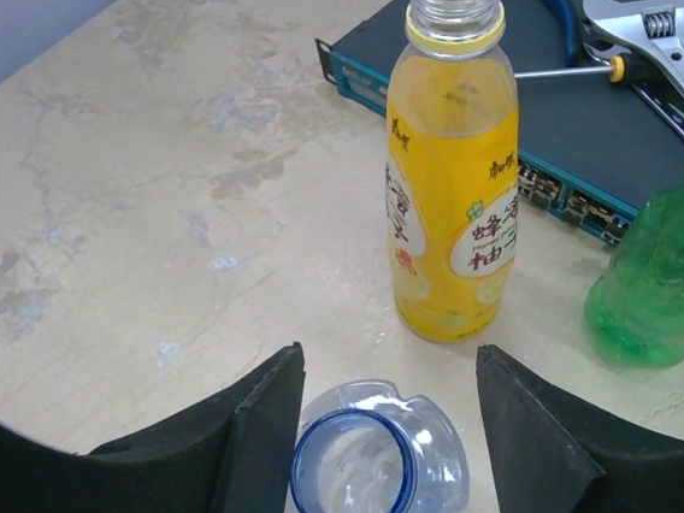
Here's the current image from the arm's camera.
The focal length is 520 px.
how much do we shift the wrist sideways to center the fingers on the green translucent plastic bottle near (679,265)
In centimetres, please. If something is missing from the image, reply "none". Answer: Something like 12.1 cm right.
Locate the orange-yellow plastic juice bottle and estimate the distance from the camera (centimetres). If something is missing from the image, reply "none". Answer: (450,181), 19.7 cm
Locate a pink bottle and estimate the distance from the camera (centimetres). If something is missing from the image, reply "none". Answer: none
